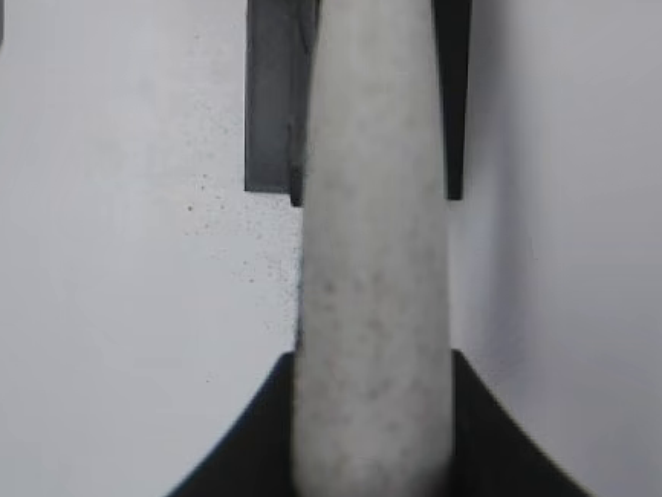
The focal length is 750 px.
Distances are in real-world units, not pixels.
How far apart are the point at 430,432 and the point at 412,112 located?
4.0cm

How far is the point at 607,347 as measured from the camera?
27.6cm

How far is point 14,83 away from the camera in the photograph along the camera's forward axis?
0.915ft

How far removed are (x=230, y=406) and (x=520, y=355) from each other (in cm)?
11.1

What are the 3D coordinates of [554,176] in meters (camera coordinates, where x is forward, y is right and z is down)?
(0.271, 0.082, -0.026)

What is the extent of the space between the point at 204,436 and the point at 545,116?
0.174 meters

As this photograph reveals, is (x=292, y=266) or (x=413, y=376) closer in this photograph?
(x=413, y=376)

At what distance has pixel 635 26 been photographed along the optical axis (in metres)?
0.265

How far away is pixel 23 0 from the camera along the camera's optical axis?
10.87 inches

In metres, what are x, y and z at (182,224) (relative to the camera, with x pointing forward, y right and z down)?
(0.280, -0.054, -0.009)

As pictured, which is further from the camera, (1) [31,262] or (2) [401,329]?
(1) [31,262]

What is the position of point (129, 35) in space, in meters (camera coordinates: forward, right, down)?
(0.275, -0.072, -0.076)

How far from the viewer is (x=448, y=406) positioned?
3.72 inches

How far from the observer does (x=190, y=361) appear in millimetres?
285

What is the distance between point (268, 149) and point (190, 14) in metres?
0.055

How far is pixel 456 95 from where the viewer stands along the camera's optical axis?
268 mm

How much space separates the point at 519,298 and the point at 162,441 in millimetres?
144

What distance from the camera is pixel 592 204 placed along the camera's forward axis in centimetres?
27.1

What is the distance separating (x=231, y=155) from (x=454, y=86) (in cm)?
8.5

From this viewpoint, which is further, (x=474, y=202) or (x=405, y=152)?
(x=474, y=202)

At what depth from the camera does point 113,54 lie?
276 mm
